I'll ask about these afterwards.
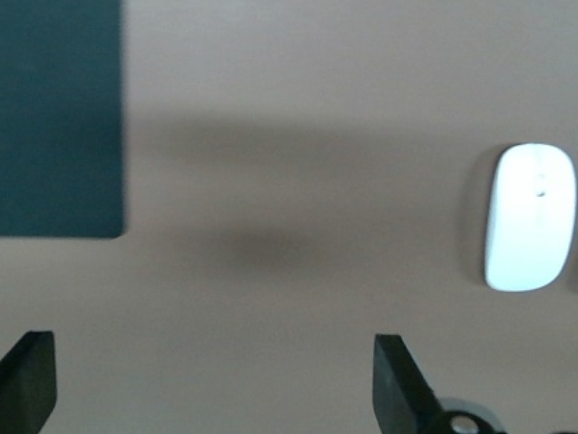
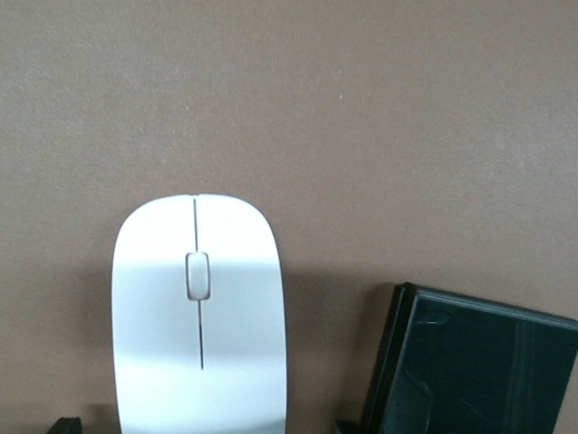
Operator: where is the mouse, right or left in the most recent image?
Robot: left
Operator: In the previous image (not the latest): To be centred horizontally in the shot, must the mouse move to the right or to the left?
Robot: left
